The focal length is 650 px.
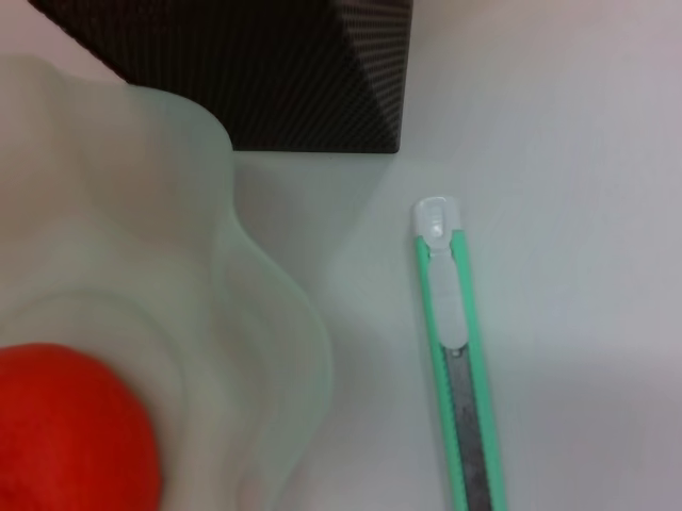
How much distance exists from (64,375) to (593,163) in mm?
177

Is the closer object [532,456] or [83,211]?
[532,456]

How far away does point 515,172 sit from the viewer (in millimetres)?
211

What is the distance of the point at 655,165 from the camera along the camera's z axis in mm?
201

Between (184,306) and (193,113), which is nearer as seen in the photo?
(193,113)

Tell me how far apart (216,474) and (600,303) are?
0.436ft

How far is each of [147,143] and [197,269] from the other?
0.159 feet

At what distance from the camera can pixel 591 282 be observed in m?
0.20

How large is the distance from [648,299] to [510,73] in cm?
8.5

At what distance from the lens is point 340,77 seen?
0.17 meters

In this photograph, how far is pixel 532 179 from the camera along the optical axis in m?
0.21

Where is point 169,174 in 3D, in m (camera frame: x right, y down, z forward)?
(-0.050, -0.026, 0.198)

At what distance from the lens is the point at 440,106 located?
222mm

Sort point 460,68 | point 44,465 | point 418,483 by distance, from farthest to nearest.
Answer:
point 460,68 → point 418,483 → point 44,465

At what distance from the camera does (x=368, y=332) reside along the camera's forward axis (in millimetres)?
213

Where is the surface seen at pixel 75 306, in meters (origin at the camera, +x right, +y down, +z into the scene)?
(-0.095, 0.018, 0.241)

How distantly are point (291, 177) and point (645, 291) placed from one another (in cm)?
12.0

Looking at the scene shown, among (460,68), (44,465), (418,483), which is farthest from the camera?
(460,68)

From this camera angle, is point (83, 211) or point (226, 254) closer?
point (226, 254)

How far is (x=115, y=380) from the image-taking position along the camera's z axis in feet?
0.69

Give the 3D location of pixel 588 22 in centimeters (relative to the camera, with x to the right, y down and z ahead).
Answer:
(8.3, -7.7, 21.5)

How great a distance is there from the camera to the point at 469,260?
209mm

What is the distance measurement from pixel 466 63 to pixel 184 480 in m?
0.17
